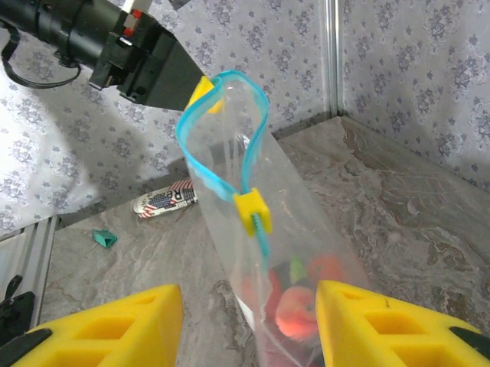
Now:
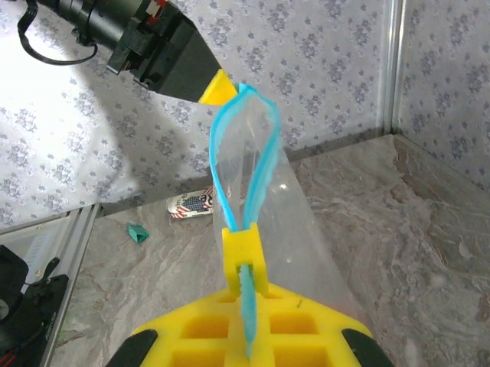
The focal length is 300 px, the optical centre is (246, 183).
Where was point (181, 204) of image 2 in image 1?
[148, 203]
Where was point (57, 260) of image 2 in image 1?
[19, 278]
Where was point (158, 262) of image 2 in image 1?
[131, 263]
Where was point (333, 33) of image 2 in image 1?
[276, 24]
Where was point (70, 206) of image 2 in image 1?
[23, 222]
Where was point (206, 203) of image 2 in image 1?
[173, 199]
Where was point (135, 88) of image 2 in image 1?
[84, 90]
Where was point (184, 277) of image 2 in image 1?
[160, 272]
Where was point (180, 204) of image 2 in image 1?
[146, 203]
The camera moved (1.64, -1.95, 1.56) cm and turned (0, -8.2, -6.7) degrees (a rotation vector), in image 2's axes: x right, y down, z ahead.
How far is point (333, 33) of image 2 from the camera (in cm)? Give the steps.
Match in image 1: (276, 24)
Lens distortion: small
Corrected for the turn = (276, 24) rotated by (0, 8.2, 6.7) degrees = (339, 27)
Parallax in x = 339 − 333 = 6 px, too small to triangulate
Estimated depth ≈ 60.3 cm
